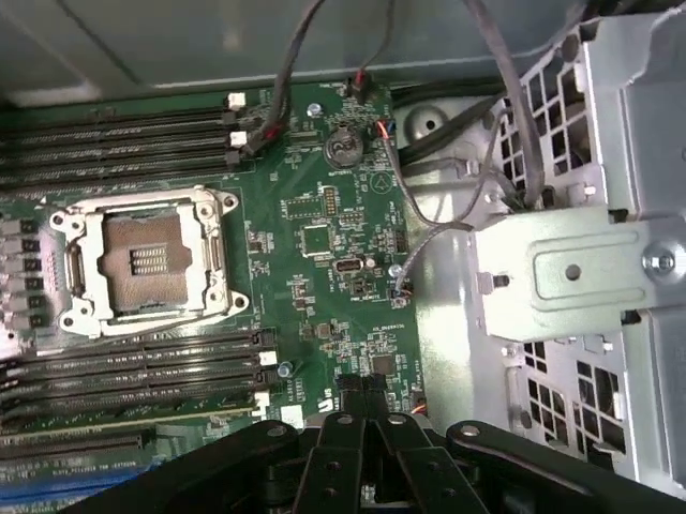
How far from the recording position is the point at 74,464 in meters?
0.23

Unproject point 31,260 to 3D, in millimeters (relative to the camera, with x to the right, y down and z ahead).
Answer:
(-170, -1, 228)

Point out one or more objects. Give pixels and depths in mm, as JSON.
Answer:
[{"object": "motherboard", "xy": [343, 269], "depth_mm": 223}]

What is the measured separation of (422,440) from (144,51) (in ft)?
0.67

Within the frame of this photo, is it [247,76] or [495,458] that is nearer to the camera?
[495,458]

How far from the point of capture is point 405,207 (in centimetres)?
24.3

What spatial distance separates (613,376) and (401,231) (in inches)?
4.73

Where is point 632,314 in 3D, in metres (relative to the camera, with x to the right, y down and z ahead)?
(0.115, 0.021, 0.165)

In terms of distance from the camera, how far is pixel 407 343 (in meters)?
0.24

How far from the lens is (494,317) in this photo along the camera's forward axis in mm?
158

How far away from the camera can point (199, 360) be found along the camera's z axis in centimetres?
22.9

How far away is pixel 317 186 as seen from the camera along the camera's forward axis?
237mm

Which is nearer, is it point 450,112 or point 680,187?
point 680,187

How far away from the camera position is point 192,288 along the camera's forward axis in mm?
228

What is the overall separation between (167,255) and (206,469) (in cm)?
16.8

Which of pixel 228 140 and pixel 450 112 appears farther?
pixel 450 112

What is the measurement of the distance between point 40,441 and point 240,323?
125 mm

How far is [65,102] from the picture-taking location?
9.17 inches
